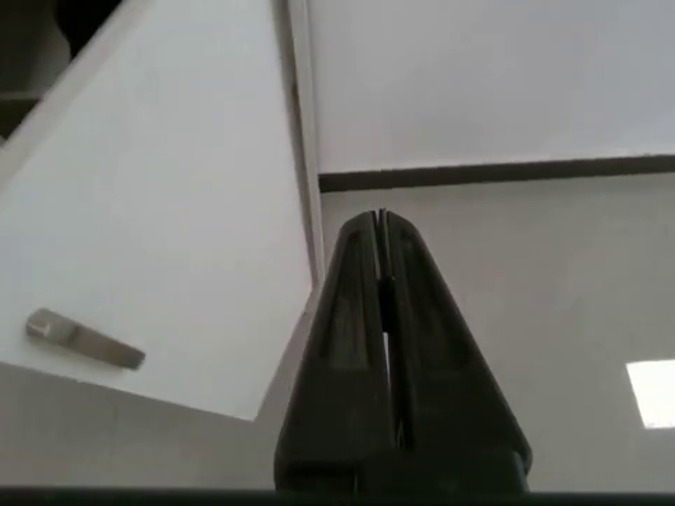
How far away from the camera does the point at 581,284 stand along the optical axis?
97.3cm

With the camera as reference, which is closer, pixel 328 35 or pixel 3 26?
pixel 3 26

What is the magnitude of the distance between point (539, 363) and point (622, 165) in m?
0.509

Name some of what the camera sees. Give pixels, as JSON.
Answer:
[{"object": "handle", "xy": [86, 339]}]

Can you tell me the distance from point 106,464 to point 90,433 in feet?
0.245

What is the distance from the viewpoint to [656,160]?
1037 millimetres

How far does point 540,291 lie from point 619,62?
0.462 m

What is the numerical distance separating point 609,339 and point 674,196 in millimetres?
377

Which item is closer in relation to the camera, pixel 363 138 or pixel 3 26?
pixel 3 26

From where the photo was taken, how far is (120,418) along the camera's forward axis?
3.058 feet

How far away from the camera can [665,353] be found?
91.5cm

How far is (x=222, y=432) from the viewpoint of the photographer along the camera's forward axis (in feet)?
2.908

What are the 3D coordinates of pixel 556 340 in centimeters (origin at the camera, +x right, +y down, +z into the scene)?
(45.3, 18.2, 94.2)

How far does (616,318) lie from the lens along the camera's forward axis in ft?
3.103

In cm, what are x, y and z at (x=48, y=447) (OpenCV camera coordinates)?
(-56.7, 38.3, 90.6)

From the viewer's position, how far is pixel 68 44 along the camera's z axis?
0.501m

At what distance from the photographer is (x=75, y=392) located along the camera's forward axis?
3.117ft
